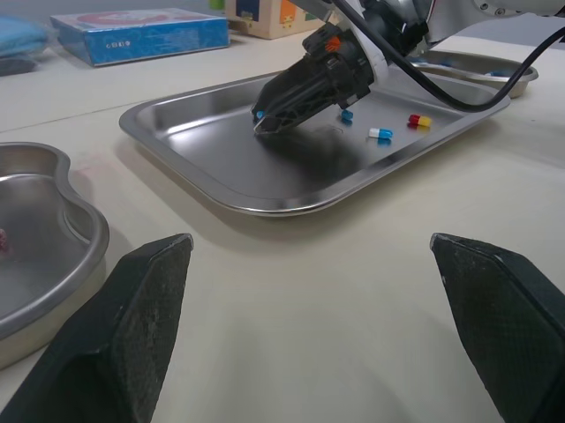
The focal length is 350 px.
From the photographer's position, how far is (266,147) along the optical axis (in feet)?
0.921

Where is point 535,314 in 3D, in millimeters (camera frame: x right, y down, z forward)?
(45, 19, 62)

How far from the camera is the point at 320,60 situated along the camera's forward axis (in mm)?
261

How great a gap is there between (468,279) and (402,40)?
23.1 centimetres

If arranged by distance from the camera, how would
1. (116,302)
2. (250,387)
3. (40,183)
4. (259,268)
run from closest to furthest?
1. (116,302)
2. (250,387)
3. (259,268)
4. (40,183)

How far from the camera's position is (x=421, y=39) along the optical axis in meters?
0.262

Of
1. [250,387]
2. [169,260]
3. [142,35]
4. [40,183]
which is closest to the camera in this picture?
[169,260]

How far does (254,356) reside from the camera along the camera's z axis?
13.4 cm

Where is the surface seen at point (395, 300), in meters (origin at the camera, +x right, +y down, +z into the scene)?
(0.050, 0.040, 0.156)

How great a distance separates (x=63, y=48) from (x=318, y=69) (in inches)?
21.31

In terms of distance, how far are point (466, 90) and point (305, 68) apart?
172 mm

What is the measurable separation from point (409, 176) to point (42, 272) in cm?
22.5

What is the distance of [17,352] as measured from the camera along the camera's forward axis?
12.4 centimetres

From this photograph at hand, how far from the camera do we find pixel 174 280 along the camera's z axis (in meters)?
0.087

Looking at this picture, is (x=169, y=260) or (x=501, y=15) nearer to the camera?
(x=169, y=260)

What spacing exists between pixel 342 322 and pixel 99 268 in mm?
107

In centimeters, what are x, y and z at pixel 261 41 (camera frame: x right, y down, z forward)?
(-4.1, -31.7, 64.6)

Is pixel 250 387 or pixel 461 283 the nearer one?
pixel 461 283

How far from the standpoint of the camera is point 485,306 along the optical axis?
0.077 metres

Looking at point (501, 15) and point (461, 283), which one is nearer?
point (461, 283)

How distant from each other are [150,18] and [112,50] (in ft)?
0.364

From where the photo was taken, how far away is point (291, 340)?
14.0 cm

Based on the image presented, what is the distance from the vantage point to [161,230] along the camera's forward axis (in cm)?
19.0
